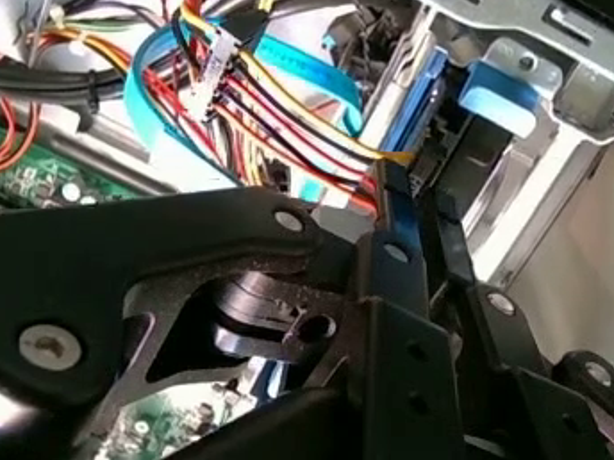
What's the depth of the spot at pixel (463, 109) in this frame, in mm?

159 mm.

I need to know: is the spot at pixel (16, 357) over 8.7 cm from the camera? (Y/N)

N.

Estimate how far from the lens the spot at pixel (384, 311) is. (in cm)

9.7 cm.

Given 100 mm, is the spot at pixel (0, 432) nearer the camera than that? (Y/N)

Y.

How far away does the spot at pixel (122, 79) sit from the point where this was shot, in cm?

26.8 cm.

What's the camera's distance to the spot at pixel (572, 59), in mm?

150 mm.

